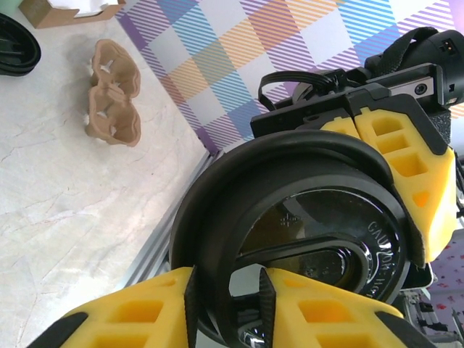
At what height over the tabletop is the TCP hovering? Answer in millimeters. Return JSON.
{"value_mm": 363}
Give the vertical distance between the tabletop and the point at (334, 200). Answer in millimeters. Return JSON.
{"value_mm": 400}
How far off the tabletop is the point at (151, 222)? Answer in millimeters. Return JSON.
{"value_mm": 0}
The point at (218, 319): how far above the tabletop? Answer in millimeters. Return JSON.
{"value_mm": 361}
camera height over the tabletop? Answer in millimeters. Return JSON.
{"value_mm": 419}
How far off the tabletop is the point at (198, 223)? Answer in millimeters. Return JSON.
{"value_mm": 361}
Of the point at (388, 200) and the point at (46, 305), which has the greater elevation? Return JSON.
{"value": "point at (388, 200)"}
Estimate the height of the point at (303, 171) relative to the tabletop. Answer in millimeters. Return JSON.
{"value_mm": 396}
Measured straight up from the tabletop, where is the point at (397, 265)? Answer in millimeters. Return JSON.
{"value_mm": 408}
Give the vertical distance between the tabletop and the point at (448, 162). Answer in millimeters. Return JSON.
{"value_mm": 435}
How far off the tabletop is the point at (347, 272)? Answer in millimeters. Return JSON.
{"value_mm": 393}
